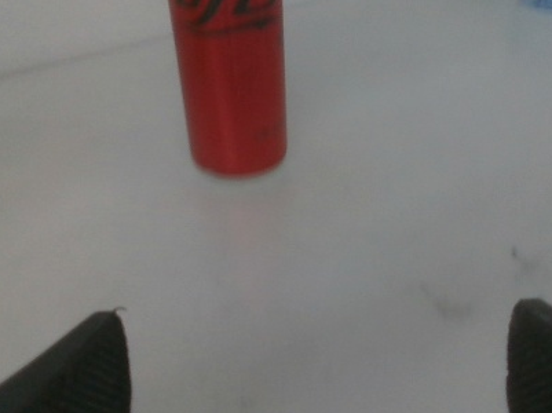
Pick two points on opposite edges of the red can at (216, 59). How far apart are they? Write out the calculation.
Real size ≈ 5.3 cm
Edges: (177, 61), (283, 58)
Size in the image = √((283 - 177)² + (61 - 58)²) = 106 px
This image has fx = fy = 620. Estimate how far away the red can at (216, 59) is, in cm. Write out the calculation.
Depth = focal length · real size / size in the image = 620 · 5.3 / 106 = 31.0 cm
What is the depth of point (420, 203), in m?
0.332
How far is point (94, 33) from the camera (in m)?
0.505
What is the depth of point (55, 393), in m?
0.089
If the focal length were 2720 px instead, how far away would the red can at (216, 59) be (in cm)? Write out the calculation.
Depth = focal length · real size / size in the image = 2720 · 5.3 / 106 = 136.0 cm
